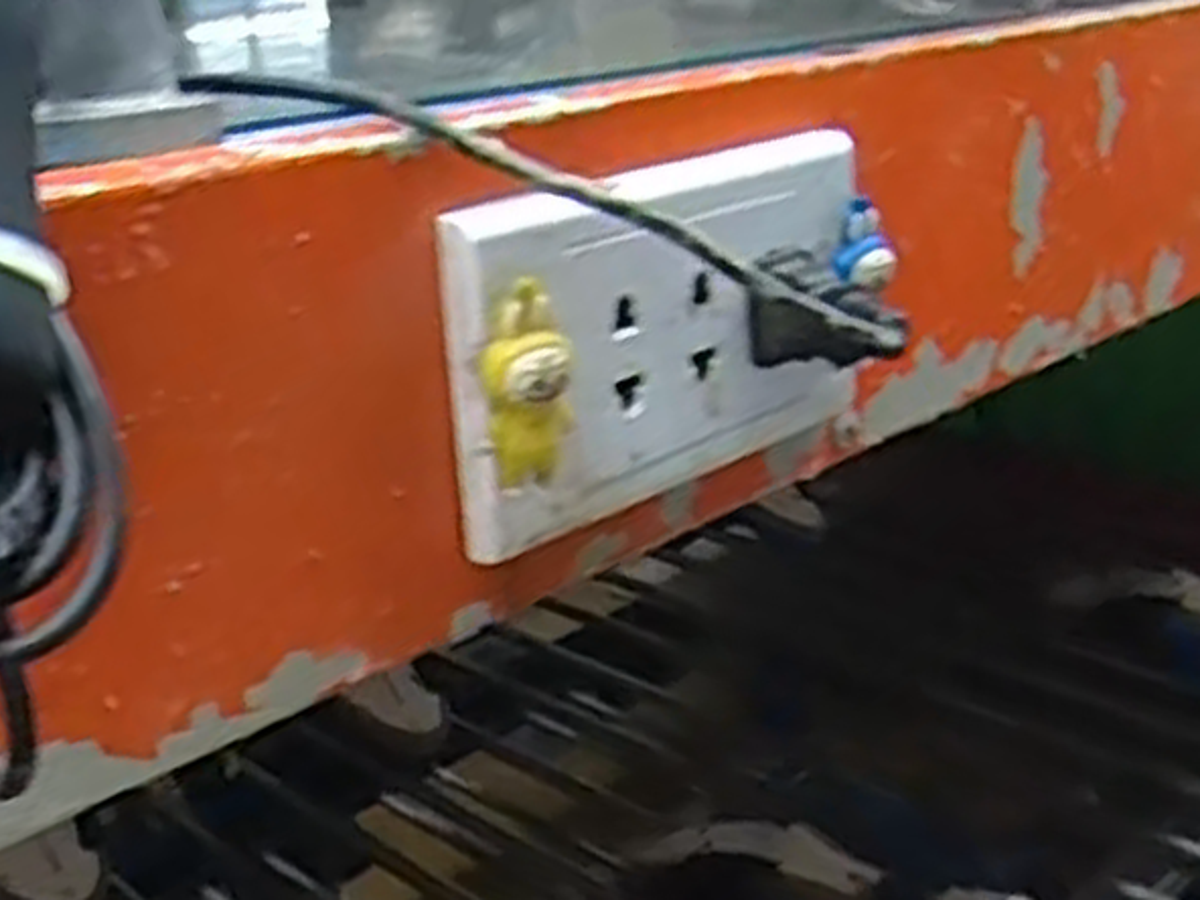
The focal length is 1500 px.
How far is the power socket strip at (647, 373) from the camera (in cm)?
32.0
